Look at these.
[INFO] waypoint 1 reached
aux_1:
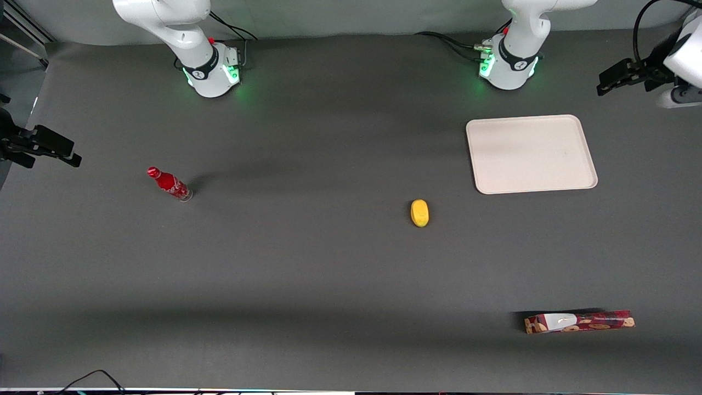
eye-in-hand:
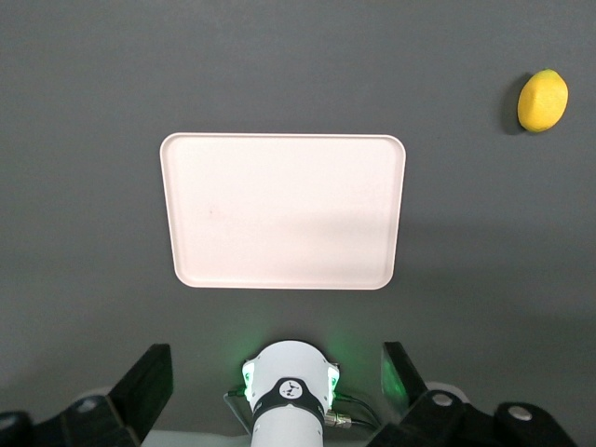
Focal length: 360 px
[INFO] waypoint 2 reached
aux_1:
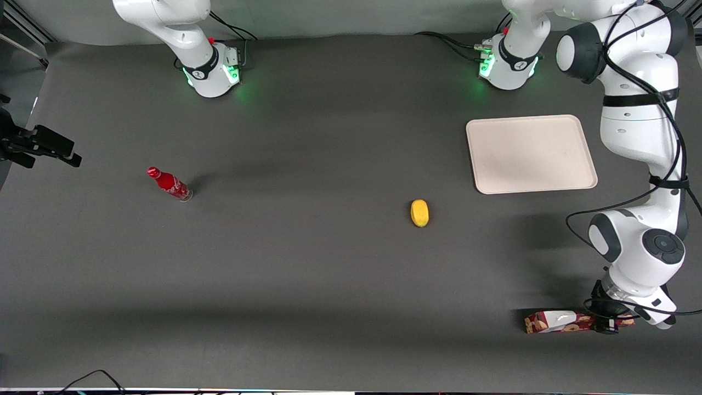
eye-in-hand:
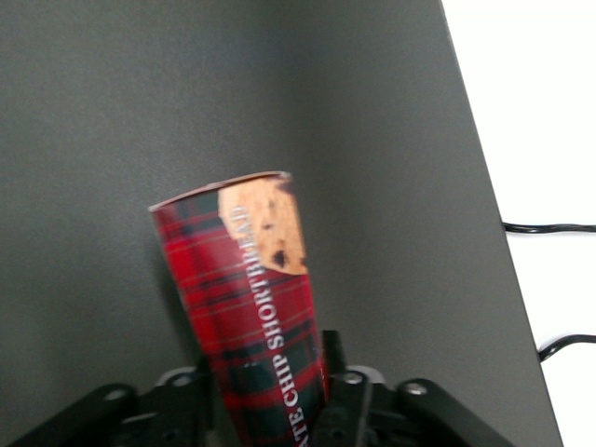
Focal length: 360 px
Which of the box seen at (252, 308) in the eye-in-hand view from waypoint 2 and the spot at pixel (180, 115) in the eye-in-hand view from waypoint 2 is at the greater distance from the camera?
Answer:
The spot at pixel (180, 115) in the eye-in-hand view from waypoint 2 is further away.
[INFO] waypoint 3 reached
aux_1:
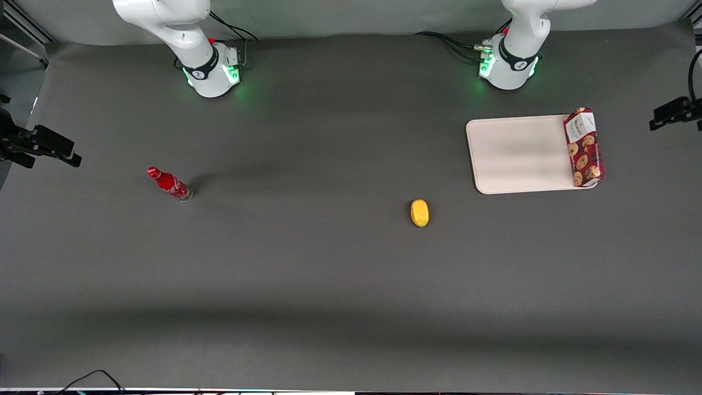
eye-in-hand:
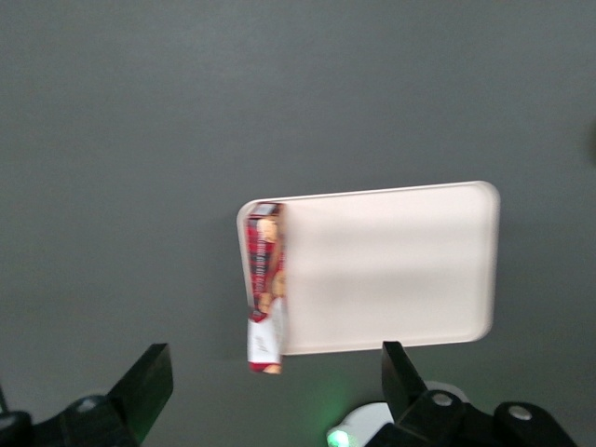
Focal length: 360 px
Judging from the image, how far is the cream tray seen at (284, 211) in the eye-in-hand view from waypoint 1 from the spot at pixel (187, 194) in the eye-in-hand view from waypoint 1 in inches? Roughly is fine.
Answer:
Straight line: 6 inches.
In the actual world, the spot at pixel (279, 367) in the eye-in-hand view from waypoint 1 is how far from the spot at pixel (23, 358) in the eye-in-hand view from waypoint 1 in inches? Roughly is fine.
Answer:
They're about 20 inches apart.
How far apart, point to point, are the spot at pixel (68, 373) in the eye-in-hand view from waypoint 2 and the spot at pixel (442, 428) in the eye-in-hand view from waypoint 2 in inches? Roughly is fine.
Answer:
Roughly 6 inches in a straight line.
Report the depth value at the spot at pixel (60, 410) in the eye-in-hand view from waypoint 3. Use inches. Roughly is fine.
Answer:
Roughly 24 inches.
